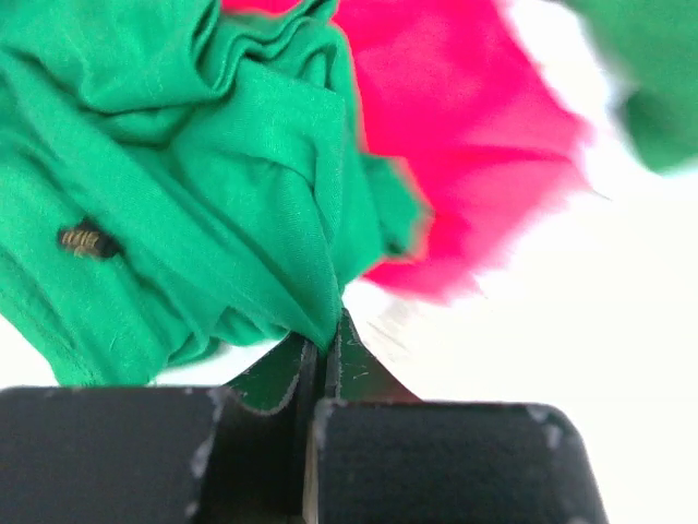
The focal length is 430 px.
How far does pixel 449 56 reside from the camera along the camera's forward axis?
0.612ft

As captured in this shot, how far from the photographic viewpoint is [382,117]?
0.183m

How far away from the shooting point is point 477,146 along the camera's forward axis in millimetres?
185

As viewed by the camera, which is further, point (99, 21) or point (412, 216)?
point (412, 216)

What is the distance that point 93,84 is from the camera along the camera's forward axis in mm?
136

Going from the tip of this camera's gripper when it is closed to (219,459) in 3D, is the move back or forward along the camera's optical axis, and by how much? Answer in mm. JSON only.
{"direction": "back", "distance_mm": 112}

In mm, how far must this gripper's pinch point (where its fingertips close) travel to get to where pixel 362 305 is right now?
64

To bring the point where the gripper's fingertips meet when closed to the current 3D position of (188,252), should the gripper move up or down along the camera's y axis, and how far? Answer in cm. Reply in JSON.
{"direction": "up", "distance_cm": 2.2}

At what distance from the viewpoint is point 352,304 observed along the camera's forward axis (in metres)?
0.211

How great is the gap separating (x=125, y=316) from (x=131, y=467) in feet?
0.441

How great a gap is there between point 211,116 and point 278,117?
0.078 ft

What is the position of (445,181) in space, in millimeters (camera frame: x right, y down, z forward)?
(44, -37, 190)

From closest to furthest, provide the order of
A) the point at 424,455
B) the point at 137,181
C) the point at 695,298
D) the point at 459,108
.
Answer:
the point at 424,455 → the point at 137,181 → the point at 459,108 → the point at 695,298

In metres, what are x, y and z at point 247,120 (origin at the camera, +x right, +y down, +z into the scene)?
(-0.034, -0.048, 0.143)

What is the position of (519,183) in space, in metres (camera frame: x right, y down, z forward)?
(0.077, -0.036, 0.190)

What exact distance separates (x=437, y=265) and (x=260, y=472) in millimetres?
157

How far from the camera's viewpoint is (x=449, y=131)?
184 mm

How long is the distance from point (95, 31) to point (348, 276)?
0.388 ft

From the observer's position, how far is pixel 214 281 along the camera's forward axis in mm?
137

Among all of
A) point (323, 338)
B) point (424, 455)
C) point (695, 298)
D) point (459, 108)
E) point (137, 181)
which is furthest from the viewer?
point (695, 298)

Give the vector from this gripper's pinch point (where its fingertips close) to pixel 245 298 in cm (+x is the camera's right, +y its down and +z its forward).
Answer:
(-2.6, -0.7, -1.4)

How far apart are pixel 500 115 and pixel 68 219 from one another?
0.175 m

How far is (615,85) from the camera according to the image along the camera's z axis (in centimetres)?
23.3

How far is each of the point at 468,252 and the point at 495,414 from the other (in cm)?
17.0

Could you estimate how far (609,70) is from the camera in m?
0.229

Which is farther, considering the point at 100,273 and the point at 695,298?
the point at 695,298

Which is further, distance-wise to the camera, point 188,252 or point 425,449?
point 188,252
